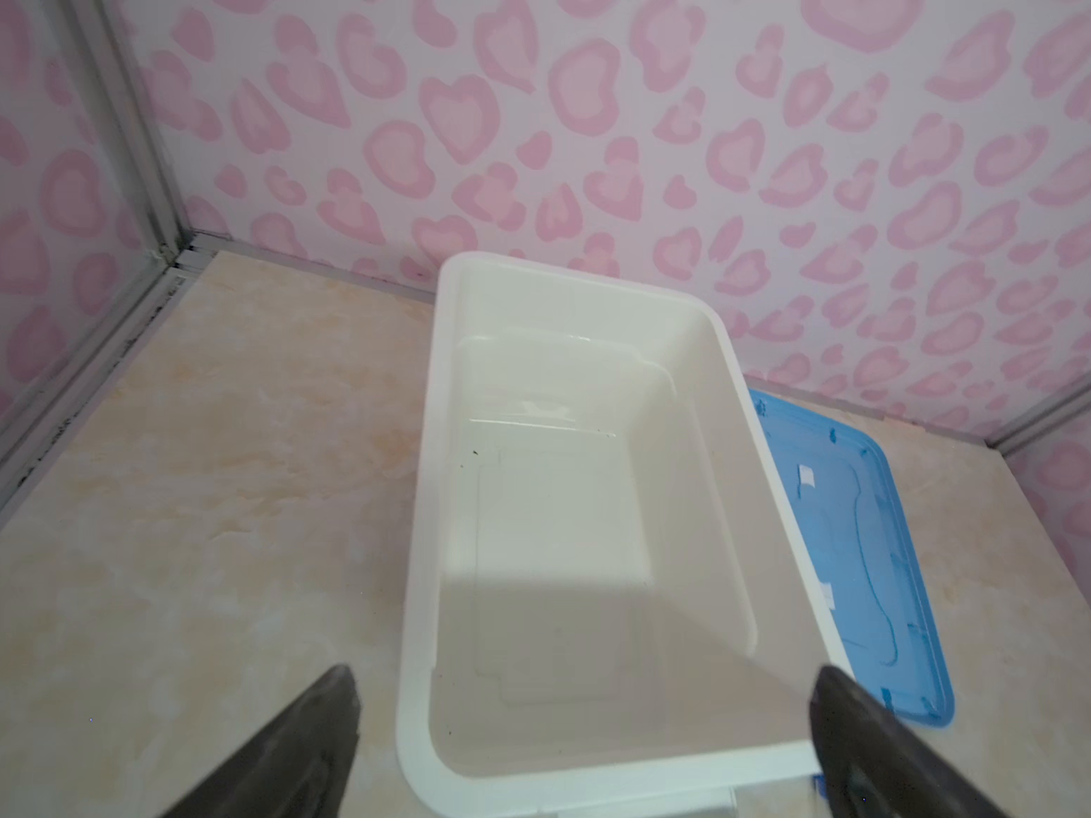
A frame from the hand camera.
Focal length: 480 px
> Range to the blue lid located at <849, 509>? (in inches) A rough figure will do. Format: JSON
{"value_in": 22}
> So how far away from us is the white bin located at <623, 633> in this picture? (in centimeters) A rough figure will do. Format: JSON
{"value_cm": 41}
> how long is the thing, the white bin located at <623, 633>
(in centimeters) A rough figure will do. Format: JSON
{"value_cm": 33}
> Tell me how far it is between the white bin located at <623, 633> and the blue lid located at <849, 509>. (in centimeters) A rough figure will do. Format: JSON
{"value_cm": 33}
